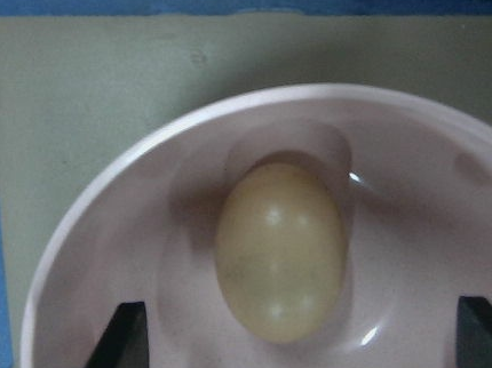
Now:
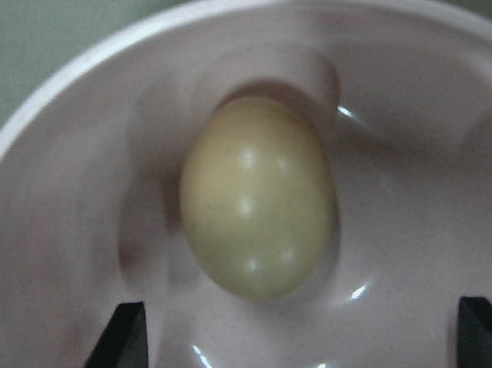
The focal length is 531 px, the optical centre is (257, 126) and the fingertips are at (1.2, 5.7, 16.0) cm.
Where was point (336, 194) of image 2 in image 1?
[349, 248]
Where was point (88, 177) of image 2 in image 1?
[135, 232]
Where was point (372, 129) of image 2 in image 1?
[378, 192]
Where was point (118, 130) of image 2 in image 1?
[162, 193]
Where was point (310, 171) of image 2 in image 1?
[327, 227]
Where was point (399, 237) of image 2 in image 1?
[404, 288]
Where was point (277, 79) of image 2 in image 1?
[298, 149]
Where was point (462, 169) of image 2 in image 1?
[455, 227]
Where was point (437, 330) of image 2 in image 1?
out of view
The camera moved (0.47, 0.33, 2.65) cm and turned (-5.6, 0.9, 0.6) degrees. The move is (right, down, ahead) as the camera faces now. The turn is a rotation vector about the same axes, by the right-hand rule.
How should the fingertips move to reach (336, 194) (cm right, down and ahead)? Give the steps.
Same point in image 1: (349, 248)
Lens distortion: small
Without the rotation = (349, 248) rotated by (5.6, -0.9, -0.6) degrees = (340, 193)
Parallax in x = 340 - 336 = 4 px, too small to triangulate
Estimated depth ≈ 16.7 cm
Right of the camera = (x - centre x) × depth / focal length = (336 - 257) × 16.7 / 531 = 2.5 cm
Down from the camera = (y - centre y) × depth / focal length = (194 - 126) × 16.7 / 531 = 2.1 cm
From the fingertips = (right, down, depth) - fingertips = (2.5, 2.1, 16.7) - (1.2, 5.7, 16.0) = (1.3, -3.6, 0.7) cm
Is that point where the fingertips would close? no
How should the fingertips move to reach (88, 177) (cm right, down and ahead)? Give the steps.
Same point in image 1: (135, 232)
Lens distortion: small
Without the rotation = (135, 232) rotated by (5.6, -0.9, -0.6) degrees = (129, 180)
Parallax in x = 129 - 88 = 41 px
Pixels from centre = 129 - 257 = -128 px
Depth = (focal length × move right - pixels from centre × move ahead) / parallax = (531 × 0.47 - (-128) × 2.65) / 41 = (249.57 - (-339.2)) / 41 = 588.77 / 41 = 14.4 cm
Right of the camera = (x - centre x) × depth / focal length = (88 - 257) × 14.4 / 531 = -4.6 cm
Down from the camera = (y - centre y) × depth / focal length = (177 - 126) × 14.4 / 531 = 1.4 cm
From the fingertips = (right, down, depth) - fingertips = (-4.6, 1.4, 14.4) - (1.2, 5.7, 16.0) = (-5.8, -4.3, -1.6) cm
Is that point where the fingertips would close? no
